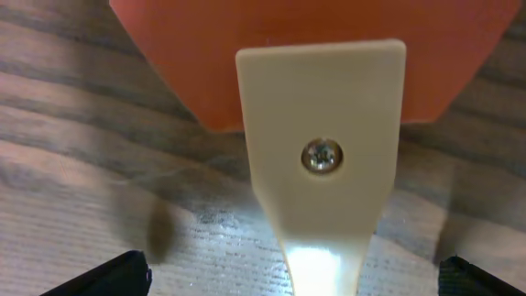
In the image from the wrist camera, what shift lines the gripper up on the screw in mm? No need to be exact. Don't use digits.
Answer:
Right: seven millimetres, up: forty-four millimetres
